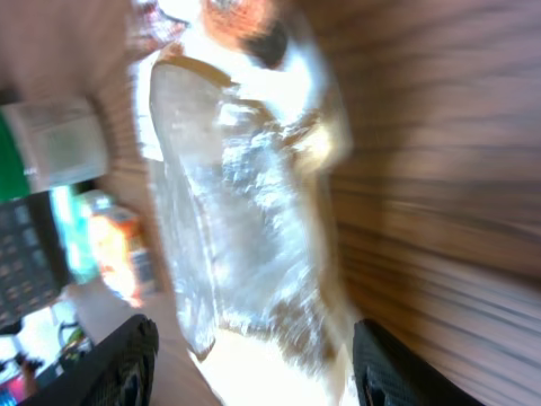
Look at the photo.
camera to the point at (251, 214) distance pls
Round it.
0.13 m
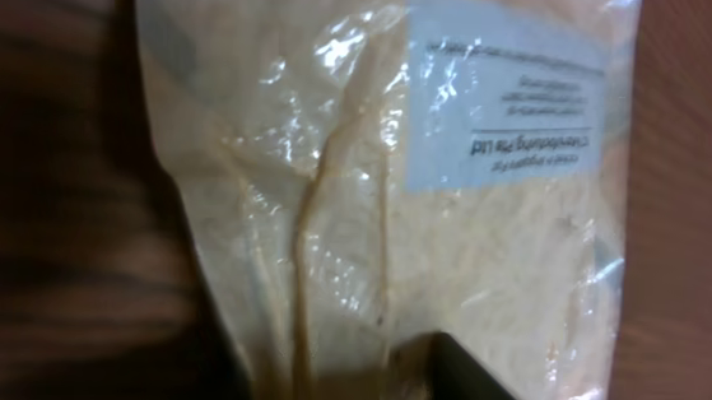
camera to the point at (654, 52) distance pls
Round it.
0.18 m
